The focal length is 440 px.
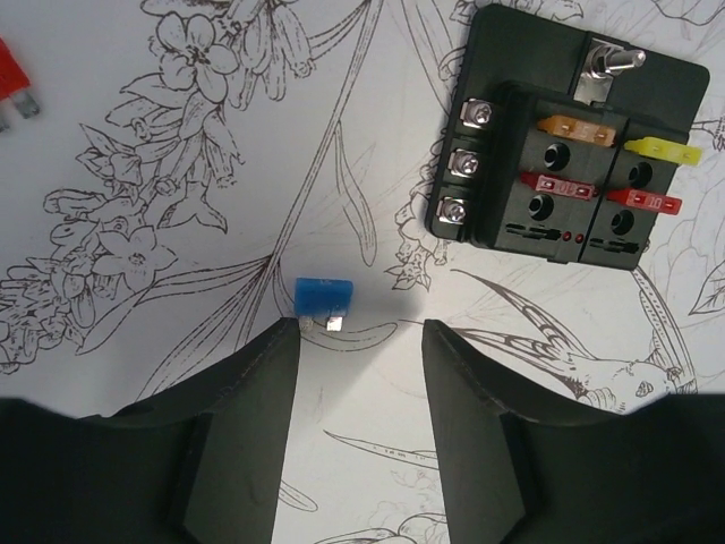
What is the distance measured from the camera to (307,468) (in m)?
0.176

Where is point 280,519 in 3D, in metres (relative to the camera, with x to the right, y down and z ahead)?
(-0.034, 0.102, 0.182)

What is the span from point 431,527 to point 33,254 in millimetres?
190

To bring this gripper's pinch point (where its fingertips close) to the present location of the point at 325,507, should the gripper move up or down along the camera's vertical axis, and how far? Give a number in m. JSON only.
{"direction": "down", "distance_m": 0.080}

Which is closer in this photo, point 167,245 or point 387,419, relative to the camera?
point 167,245

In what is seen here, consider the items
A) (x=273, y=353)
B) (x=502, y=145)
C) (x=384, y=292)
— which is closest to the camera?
(x=273, y=353)

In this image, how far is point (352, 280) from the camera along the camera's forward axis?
0.152 meters

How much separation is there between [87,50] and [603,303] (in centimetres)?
19.2

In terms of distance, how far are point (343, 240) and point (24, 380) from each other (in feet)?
0.371

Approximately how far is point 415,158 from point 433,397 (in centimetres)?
7.4

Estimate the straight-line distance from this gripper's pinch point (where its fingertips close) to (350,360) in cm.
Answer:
1.9

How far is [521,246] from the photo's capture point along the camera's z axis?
13.7cm

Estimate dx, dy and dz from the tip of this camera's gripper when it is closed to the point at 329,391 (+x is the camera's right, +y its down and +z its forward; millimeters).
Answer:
(-6, 26, 16)

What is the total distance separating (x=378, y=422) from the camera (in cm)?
17.5

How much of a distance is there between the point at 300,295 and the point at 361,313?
2.3cm

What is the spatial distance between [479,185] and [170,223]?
0.097 metres

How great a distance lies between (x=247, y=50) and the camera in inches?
4.83

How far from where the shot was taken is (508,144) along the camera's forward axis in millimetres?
131

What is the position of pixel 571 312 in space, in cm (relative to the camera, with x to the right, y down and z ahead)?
(8.2, 1.5, 17.4)

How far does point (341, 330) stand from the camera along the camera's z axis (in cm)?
15.8

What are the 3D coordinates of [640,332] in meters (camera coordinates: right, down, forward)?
(0.117, 0.025, 0.185)

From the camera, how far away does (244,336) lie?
0.497 ft

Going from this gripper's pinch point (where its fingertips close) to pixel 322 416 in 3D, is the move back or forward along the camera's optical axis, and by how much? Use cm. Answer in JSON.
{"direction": "forward", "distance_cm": 1.9}

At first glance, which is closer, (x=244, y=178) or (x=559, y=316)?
(x=244, y=178)

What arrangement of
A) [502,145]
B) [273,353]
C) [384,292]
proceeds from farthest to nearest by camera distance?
1. [384,292]
2. [502,145]
3. [273,353]

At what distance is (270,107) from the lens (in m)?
0.129
